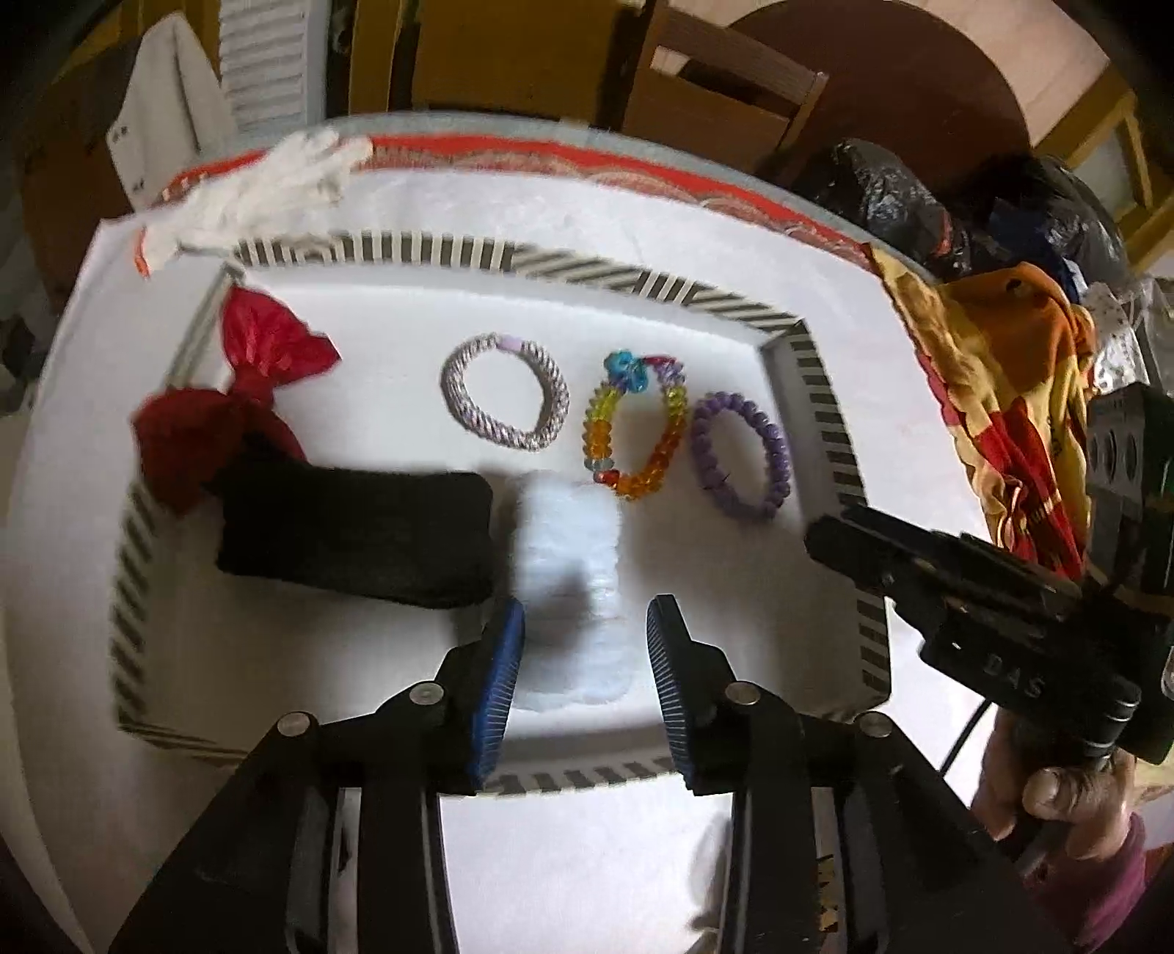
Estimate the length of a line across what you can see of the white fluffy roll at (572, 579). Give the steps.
Real span ≈ 7.8 cm
Edges: (568, 480), (578, 705)
Span in pixels = √((578 − 568)² + (705 − 480)²) = 225 px
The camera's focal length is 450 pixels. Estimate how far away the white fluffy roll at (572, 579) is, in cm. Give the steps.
Distance from the camera = focal length × real span / span in pixels = 450 × 7.8 / 225 = 15.6 cm
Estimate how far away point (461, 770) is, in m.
0.06
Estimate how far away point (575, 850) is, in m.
0.14
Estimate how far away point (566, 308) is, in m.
0.23
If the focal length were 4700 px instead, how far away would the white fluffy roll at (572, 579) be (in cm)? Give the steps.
Distance from the camera = focal length × real span / span in pixels = 4700 × 7.8 / 225 = 162.9 cm
